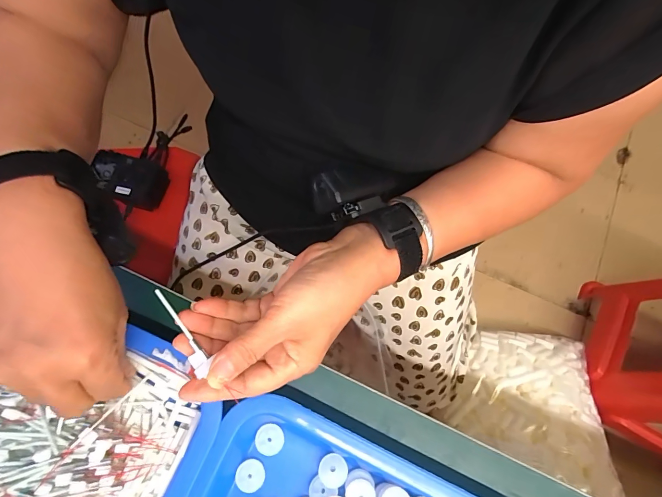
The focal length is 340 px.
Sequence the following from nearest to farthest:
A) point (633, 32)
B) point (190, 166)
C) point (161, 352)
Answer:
point (633, 32), point (161, 352), point (190, 166)

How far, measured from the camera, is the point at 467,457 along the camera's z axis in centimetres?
27.4

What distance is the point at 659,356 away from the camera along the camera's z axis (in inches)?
43.85

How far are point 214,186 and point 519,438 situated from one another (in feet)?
2.584

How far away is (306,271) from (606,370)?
0.977 m

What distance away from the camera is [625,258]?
112.2cm

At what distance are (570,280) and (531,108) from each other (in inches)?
42.69

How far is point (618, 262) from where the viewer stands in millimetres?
1115

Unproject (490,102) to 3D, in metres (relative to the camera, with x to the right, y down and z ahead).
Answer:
(0.105, -0.097, 0.227)

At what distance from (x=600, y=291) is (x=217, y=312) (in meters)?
1.138

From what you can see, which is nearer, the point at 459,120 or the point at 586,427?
the point at 459,120

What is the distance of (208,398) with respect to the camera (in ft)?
0.747

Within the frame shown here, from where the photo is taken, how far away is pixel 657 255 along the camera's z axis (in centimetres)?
111.6

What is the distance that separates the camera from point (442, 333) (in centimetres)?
52.0

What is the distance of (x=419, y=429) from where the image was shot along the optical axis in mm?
276

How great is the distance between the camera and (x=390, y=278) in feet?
0.808

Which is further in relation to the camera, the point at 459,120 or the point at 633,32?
the point at 459,120

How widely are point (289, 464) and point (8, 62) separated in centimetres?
36.5

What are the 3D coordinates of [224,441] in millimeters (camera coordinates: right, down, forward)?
(-76, 137, 244)

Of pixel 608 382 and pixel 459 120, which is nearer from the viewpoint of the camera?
pixel 459 120

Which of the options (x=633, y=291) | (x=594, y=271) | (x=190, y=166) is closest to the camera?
(x=190, y=166)

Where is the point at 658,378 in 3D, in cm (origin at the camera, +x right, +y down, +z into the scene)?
(75.0, 29.6, 78.6)

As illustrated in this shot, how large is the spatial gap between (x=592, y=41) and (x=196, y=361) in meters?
0.298
